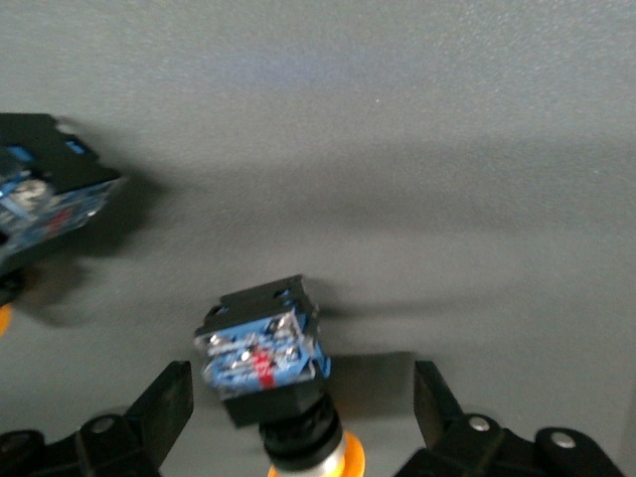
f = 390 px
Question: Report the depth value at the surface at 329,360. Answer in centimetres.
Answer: About 14.3 centimetres

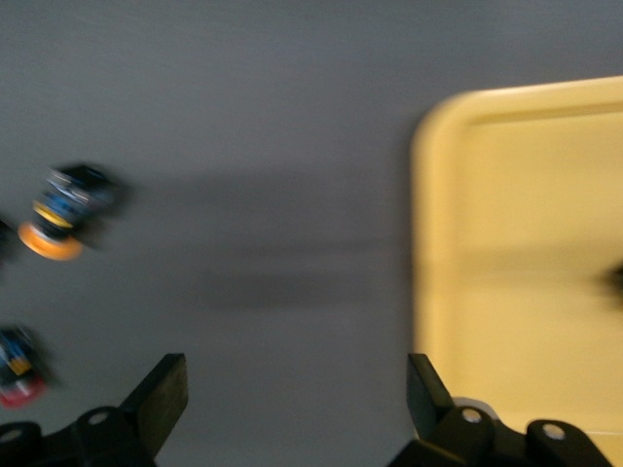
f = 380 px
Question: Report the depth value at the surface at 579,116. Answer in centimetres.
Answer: About 25.0 centimetres

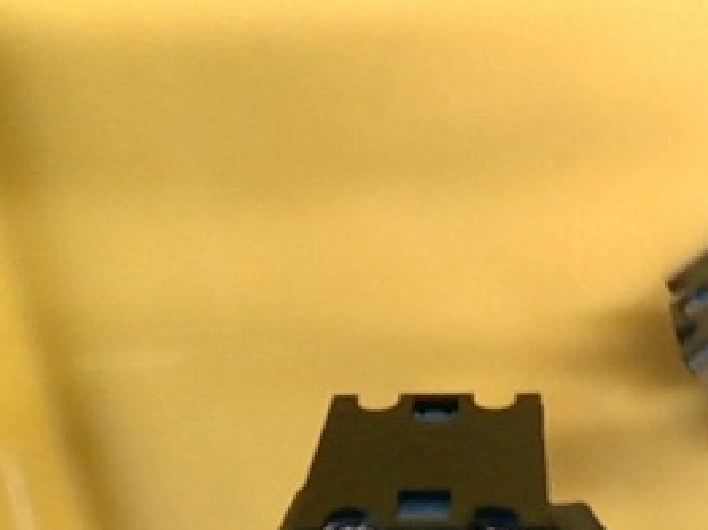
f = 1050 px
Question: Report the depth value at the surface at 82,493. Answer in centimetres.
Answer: About 21.7 centimetres

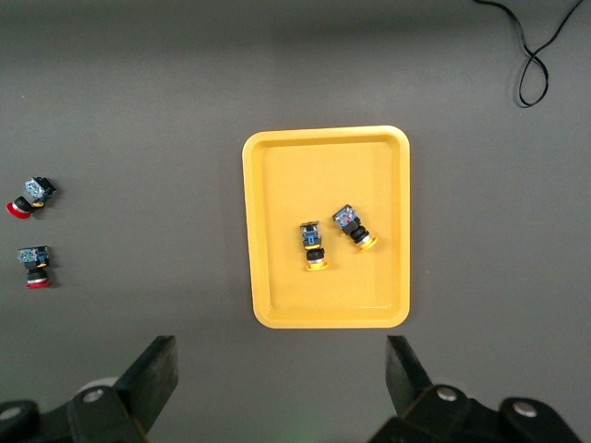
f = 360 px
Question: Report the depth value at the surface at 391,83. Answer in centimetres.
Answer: About 56.9 centimetres

